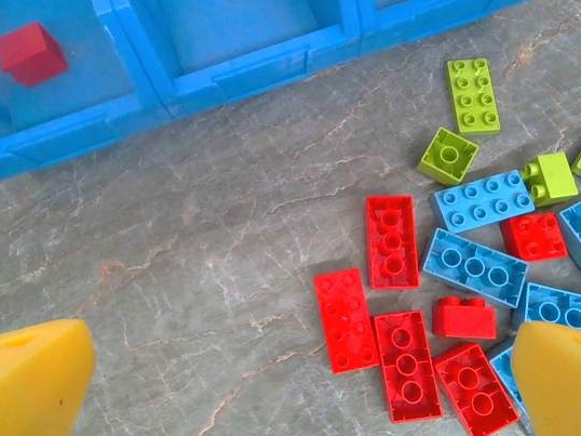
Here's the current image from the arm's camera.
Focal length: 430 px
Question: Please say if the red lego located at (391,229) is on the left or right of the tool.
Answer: right

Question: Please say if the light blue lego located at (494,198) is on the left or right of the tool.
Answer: right

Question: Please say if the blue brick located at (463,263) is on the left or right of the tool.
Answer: right

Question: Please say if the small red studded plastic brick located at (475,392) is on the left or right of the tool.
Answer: right

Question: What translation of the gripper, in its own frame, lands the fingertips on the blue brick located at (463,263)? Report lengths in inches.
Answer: right 4.4 inches / down 4.1 inches / forward 6.6 inches

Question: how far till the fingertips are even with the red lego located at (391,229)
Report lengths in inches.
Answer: 7.3 inches

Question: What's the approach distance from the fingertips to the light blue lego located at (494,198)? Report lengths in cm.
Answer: 19.8 centimeters

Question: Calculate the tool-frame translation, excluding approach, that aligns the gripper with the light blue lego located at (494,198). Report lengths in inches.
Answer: right 5.4 inches / down 2.7 inches

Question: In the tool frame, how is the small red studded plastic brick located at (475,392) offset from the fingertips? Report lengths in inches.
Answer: right 4.3 inches / down 6.3 inches / forward 4.4 inches

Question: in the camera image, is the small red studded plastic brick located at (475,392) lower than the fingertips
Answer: yes

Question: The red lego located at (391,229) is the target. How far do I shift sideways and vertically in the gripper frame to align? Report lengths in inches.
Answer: right 2.5 inches / down 3.4 inches

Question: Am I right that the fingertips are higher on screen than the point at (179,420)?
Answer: yes

